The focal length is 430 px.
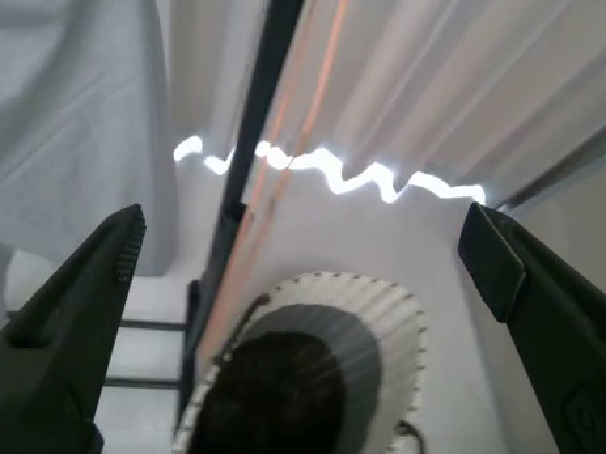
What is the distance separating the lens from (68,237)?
21.65 inches

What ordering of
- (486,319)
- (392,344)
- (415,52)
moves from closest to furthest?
(392,344) < (415,52) < (486,319)

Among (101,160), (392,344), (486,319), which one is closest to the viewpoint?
(101,160)

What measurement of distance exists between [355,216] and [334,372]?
568 millimetres

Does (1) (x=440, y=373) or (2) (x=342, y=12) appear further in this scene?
(1) (x=440, y=373)

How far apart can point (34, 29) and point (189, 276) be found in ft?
2.83

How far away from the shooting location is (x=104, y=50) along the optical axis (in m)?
0.40

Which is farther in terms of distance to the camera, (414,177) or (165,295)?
(414,177)

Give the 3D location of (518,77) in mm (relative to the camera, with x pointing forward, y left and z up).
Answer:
(1118, -549, 382)

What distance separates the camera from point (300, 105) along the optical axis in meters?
1.21

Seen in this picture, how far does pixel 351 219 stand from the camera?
1416 millimetres

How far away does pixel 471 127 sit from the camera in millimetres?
1287

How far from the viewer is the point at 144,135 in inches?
19.82

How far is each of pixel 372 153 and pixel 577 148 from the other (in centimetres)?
58.3

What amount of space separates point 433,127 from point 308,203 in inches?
17.46

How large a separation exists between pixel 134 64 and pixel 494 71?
965 mm

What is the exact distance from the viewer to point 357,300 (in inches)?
33.64

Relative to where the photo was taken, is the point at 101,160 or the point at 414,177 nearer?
the point at 101,160

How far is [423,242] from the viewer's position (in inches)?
57.46

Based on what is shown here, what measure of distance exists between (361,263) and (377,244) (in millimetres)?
100

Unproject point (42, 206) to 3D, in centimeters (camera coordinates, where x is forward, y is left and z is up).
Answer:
(47.9, 31.1, 2.5)

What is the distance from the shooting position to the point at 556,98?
1175mm

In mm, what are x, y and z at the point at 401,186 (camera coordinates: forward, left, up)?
(1499, -335, 141)
